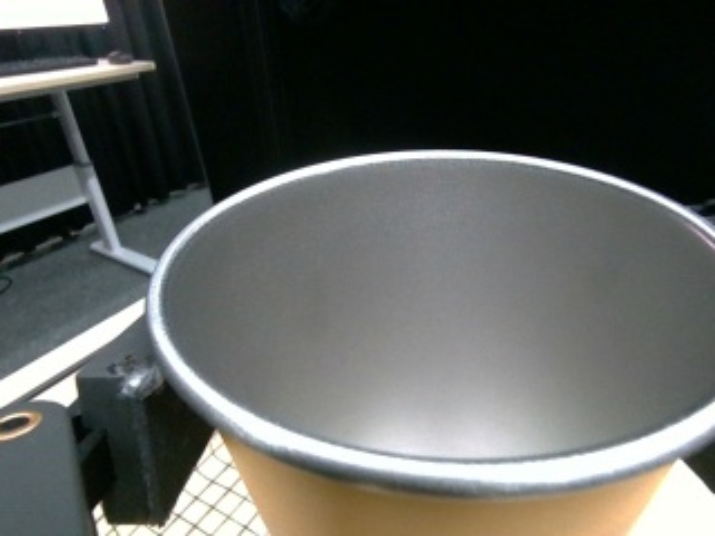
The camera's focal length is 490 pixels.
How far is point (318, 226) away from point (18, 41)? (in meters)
Approximately 2.18 m.
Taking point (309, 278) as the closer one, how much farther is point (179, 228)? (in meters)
Approximately 2.24 m.
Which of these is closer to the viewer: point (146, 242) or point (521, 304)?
Point (521, 304).
